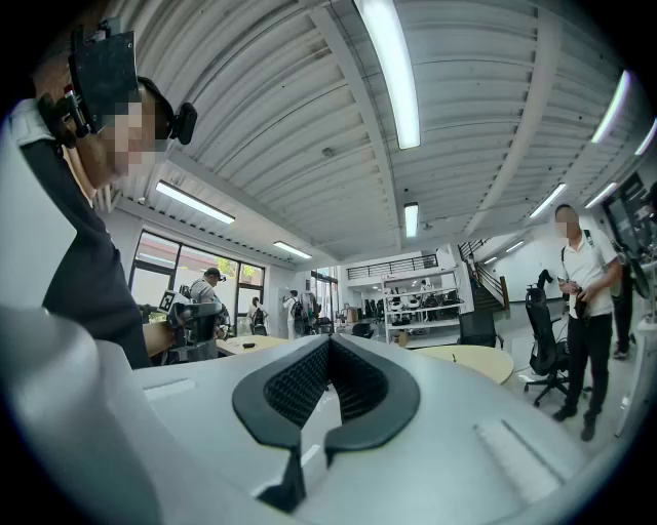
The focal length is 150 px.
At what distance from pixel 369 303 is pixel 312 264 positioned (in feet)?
12.003

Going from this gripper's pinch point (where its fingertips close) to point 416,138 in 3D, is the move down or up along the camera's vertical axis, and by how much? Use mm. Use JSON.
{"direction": "up", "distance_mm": 1075}

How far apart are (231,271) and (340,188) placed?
3.687 meters

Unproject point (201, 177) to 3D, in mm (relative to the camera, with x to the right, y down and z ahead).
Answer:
(-1600, -1019, 1460)

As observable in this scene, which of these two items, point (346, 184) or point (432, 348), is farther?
point (346, 184)

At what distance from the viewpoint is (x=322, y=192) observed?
2.217 m

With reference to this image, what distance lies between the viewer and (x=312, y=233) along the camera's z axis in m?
3.514

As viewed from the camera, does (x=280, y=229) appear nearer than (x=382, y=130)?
No

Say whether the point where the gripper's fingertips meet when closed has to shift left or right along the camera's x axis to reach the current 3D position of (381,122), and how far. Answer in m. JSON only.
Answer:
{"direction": "right", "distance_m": 0.519}

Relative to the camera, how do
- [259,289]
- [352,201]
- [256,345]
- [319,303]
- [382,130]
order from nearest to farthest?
1. [382,130]
2. [256,345]
3. [352,201]
4. [259,289]
5. [319,303]

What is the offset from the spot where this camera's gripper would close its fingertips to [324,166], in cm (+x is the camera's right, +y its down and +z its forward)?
(-5.3, -120.7, 163.8)

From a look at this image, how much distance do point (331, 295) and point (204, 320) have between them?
7.011 metres

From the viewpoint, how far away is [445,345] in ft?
8.875

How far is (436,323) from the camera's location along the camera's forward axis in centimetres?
312.5

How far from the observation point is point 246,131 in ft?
3.866

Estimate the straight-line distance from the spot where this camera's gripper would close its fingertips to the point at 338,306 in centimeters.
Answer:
732.5

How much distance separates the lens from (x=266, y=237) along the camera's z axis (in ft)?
11.648

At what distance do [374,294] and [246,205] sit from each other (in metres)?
6.688

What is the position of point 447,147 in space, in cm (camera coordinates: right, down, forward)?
(142.0, -136.0, 134.2)

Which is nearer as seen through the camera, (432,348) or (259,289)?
(432,348)

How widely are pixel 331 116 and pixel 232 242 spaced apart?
3693mm

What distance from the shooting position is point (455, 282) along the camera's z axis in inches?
136.62

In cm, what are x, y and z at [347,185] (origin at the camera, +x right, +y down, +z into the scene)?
(25.6, -107.3, 208.7)

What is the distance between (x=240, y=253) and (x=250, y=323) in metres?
1.885

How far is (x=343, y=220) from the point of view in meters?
3.062

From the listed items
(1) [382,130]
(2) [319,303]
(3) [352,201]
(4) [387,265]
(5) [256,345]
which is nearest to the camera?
(1) [382,130]

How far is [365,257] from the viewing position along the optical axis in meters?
4.833
